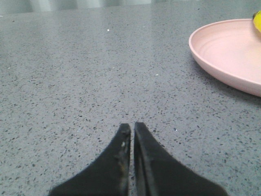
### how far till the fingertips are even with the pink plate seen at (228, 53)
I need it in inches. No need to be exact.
approximately 7 inches

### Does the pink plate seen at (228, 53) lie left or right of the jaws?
right

